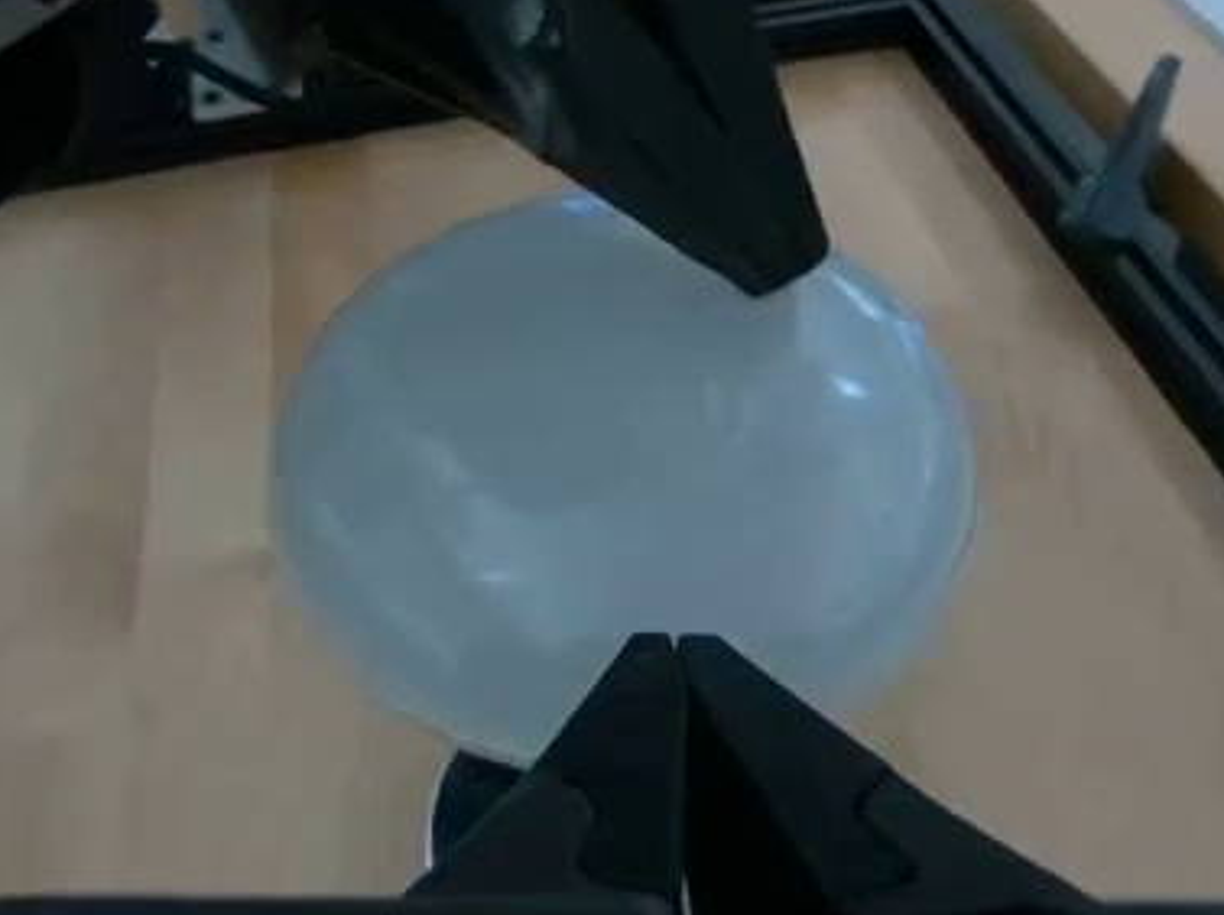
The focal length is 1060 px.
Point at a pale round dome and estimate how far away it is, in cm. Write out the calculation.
Pixel: (608, 452)
Endpoints: (273, 521), (962, 414)
Apparent size = sqrt((962 - 273)^2 + (521 - 414)^2) = 697 px
Actual size: about 10.3 cm
Depth = focal length * actual size / apparent size = 1060 * 10.3 / 697 = 15.7 cm
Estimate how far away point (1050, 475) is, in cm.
33.4
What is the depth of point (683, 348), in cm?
15.9
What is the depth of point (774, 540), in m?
0.146
